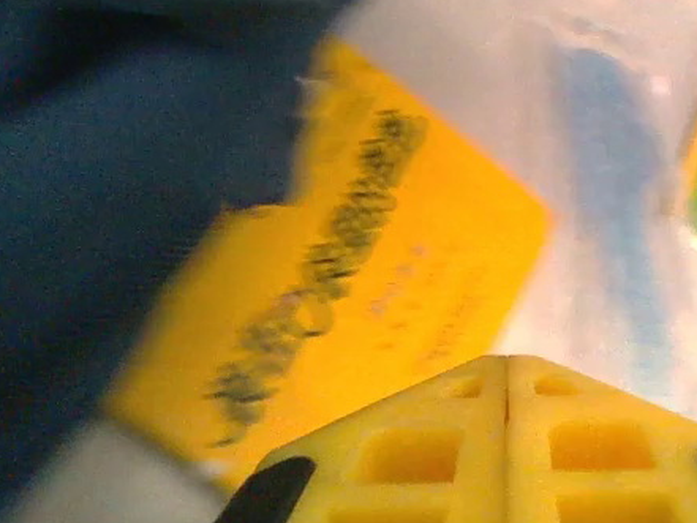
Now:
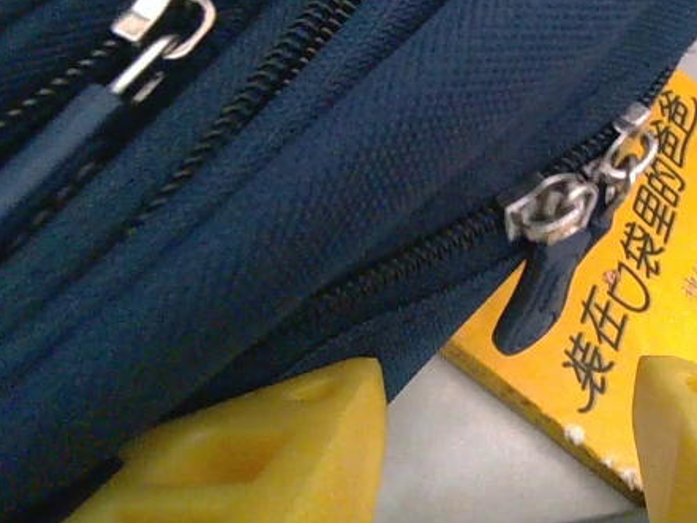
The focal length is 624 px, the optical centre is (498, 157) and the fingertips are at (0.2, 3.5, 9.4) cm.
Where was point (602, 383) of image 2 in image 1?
[256, 411]
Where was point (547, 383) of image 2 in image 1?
[186, 418]
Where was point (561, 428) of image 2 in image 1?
[195, 466]
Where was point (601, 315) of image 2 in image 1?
[269, 341]
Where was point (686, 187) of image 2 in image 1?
[397, 207]
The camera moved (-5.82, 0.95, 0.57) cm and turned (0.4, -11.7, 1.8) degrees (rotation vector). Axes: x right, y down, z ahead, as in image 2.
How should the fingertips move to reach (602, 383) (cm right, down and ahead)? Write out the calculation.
Match in image 1: (256, 411)
Lens distortion: small
Without the rotation = (256, 411) rotated by (-0.4, 11.7, -1.8) degrees = (401, 407)
Parallax in x = 401 - 602 = -201 px
Pixels from centre = 401 - 498 = -97 px
Depth = (focal length * move right - pixels from centre * move ahead) / parallax = (624 * (-5.82) - (-97) * 0.57) / (-201) = (-3631.68 - (-55.29)) / (-201) = -3576.39 / (-201) = 17.8 cm
Right of the camera = (x - centre x) * depth / focal length = (602 - 498) * 17.8 / 624 = 3.0 cm
Down from the camera = (y - centre y) * depth / focal length = (383 - 157) * 17.8 / 624 = 6.4 cm
From the fingertips = (right, down, depth) - fingertips = (3.0, 6.4, 17.8) - (0.2, 3.5, 9.4) = (2.8, 2.9, 8.4) cm
Between the fingers? no
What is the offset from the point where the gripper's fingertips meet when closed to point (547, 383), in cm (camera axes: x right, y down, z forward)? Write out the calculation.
Match in image 1: (186, 418)
Lens distortion: small
Without the rotation = (186, 418) rotated by (-0.4, 11.7, -1.8) degrees = (339, 411)
Parallax in x = 339 - 547 = -208 px
Pixels from centre = 339 - 498 = -159 px
Depth = (focal length * move right - pixels from centre * move ahead) / parallax = (624 * (-5.82) - (-159) * 0.57) / (-208) = (-3631.68 - (-90.63)) / (-208) = -3541.05 / (-208) = 17.0 cm
Right of the camera = (x - centre x) * depth / focal length = (547 - 498) * 17.0 / 624 = 1.3 cm
Down from the camera = (y - centre y) * depth / focal length = (383 - 157) * 17.0 / 624 = 6.2 cm
From the fingertips = (right, down, depth) - fingertips = (1.3, 6.2, 17.0) - (0.2, 3.5, 9.4) = (1.1, 2.7, 7.6) cm
Between the fingers? no
